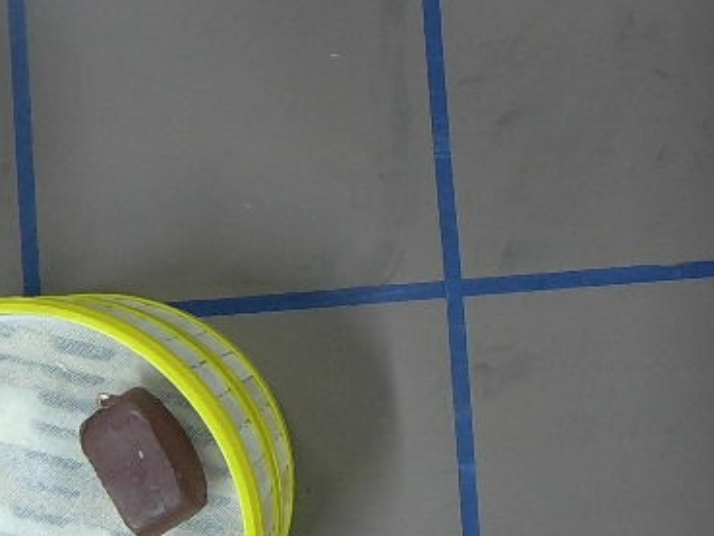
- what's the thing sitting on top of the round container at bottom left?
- It's a reddish-brown rounded block, possibly a toy bun or piece of bread.
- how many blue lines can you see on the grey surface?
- Three blue lines
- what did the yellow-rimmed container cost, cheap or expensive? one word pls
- Unknown
- What's the spatial distance between the steamer @ (258, 442) and pixel (237, 360)? A rough figure will do.
- 7 centimeters
- Which is the more faraway one, the steamer @ (258, 442) or pixel (287, 186)?
- pixel (287, 186)
